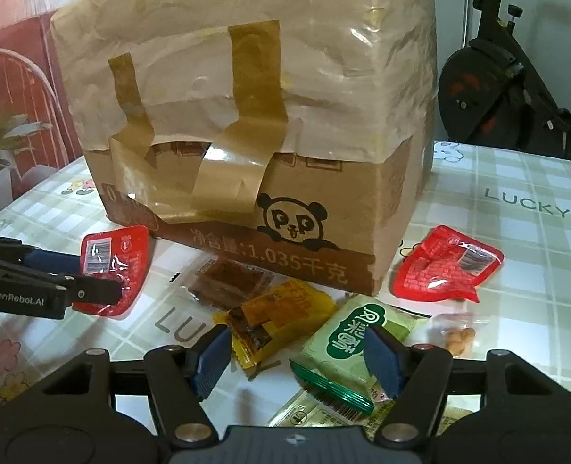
taped cardboard box pixel = (251, 98)
camera-to-point at (460, 129) distance = 126.7 cm
